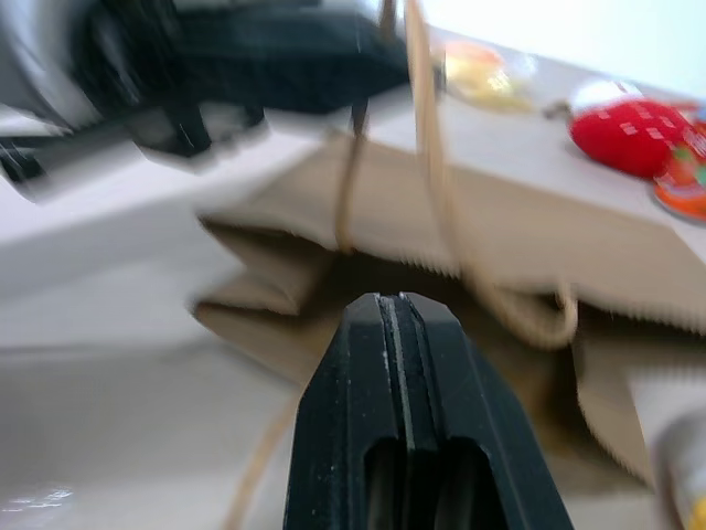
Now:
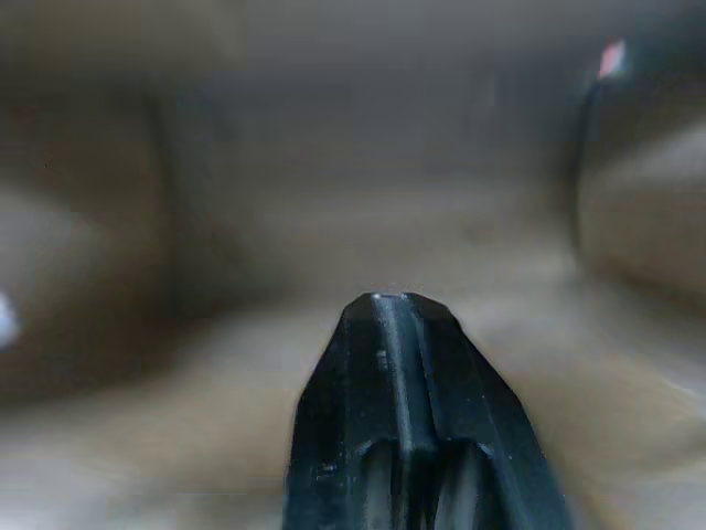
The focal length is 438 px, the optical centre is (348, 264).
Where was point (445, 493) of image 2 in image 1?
on the gripper
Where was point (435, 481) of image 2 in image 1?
on the gripper
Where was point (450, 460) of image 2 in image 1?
on the gripper
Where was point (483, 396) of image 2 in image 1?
on the gripper
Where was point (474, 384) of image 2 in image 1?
on the gripper
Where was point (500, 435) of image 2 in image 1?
on the gripper
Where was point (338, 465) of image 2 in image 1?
on the gripper
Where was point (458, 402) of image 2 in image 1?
on the gripper
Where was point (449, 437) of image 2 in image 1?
on the gripper
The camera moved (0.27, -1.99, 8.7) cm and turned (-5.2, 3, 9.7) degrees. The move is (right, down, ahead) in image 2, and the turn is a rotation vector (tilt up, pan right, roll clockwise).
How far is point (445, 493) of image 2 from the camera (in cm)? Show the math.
In image 1: it moves with the camera, so can't triangulate
Depth ≈ 6.1 cm
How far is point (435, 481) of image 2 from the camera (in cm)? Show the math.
In image 1: it moves with the camera, so can't triangulate
Depth ≈ 6.0 cm
